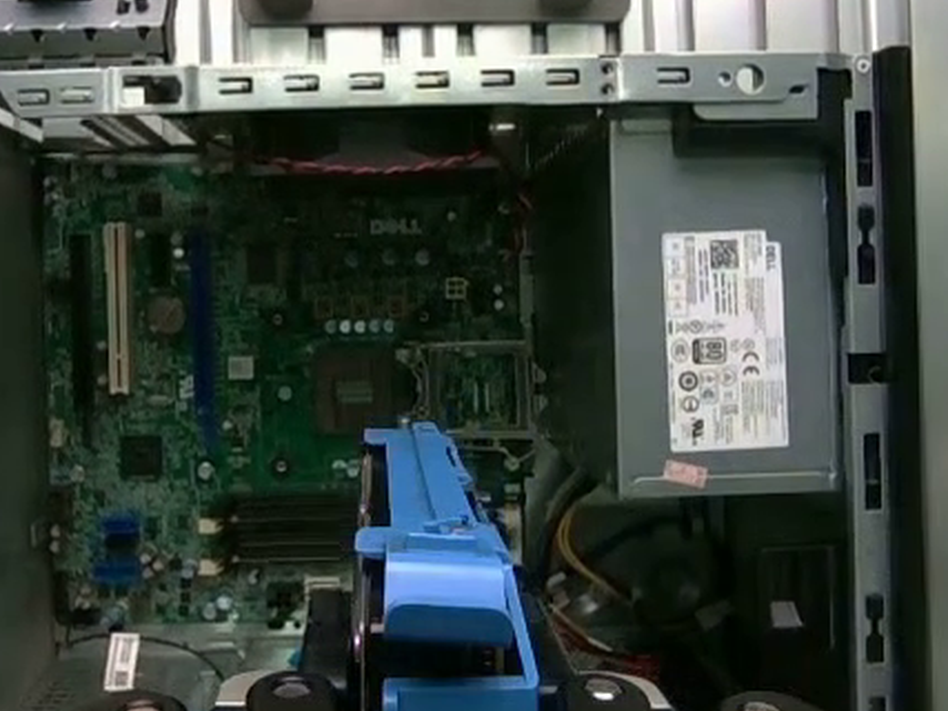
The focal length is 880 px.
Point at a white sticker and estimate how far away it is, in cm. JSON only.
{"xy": [722, 278], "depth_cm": 31.1}
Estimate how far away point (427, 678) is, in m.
0.119
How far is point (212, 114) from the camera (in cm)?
30.1
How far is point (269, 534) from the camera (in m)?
0.445
